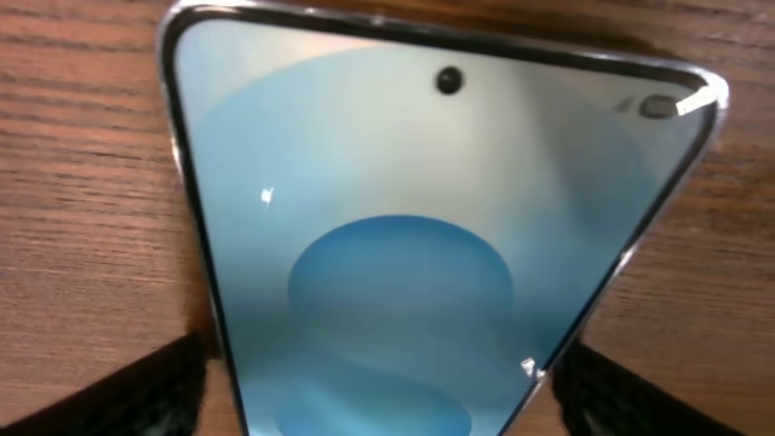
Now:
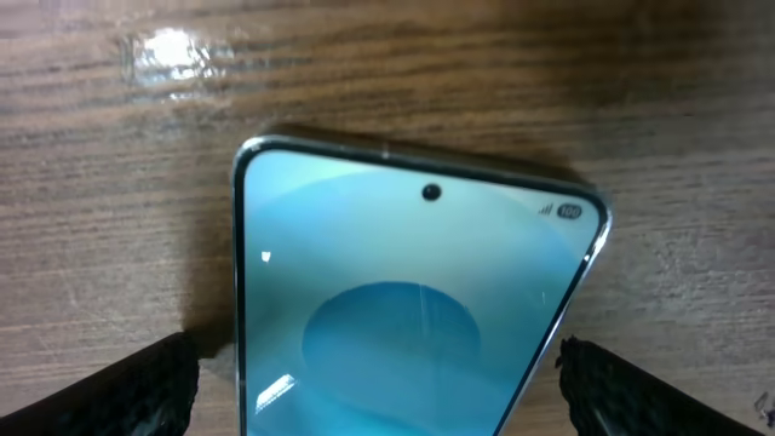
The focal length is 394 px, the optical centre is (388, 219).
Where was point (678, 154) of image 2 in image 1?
out of view
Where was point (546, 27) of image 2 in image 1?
out of view
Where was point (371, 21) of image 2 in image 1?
out of view
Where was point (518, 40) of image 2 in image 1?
out of view
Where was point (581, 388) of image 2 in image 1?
on the gripper
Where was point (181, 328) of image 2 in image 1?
on the gripper
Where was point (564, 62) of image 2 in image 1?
out of view
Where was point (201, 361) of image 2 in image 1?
on the gripper
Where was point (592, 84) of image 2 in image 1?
out of view
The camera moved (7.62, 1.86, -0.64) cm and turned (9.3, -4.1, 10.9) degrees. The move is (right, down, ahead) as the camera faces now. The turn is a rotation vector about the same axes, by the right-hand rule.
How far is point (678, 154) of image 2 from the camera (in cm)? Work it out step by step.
In image 1: out of view, so can't triangulate
Depth by eye ~ 7.8 cm
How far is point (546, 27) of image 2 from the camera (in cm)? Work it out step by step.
In image 1: out of view, so can't triangulate
Depth by eye ~ 6.5 cm
